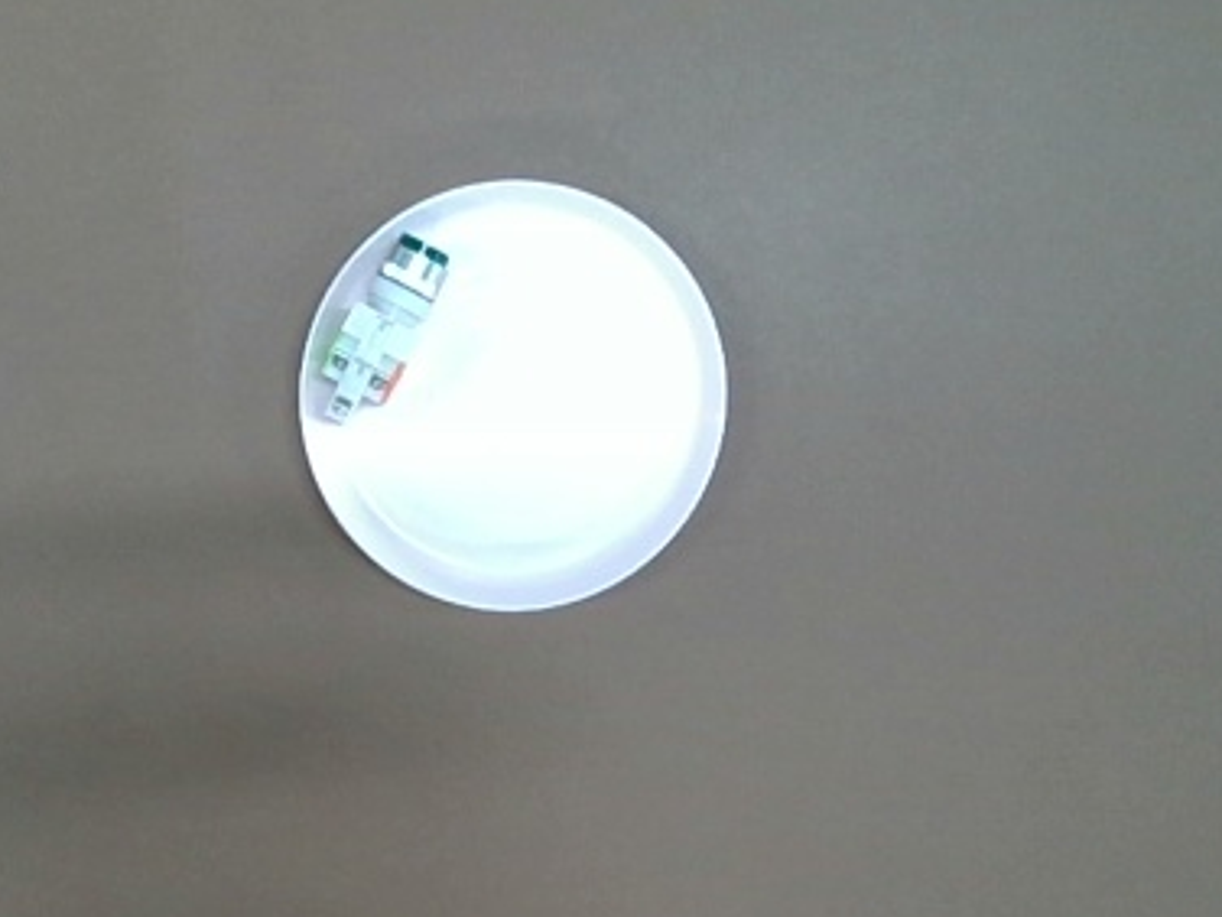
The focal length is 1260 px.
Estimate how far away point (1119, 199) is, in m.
0.54
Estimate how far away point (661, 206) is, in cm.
54.5
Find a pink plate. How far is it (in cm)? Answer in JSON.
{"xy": [528, 476], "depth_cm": 56.5}
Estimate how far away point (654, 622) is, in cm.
57.8
